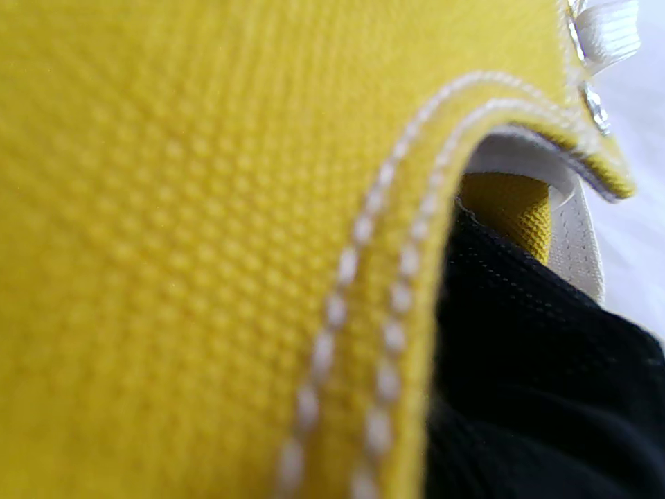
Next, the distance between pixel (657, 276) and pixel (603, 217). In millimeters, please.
76

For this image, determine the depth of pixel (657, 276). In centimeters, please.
41.2

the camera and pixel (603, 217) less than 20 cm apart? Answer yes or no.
no

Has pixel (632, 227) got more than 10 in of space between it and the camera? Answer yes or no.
yes

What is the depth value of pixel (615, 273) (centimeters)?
40.9

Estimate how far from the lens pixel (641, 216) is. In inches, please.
16.6

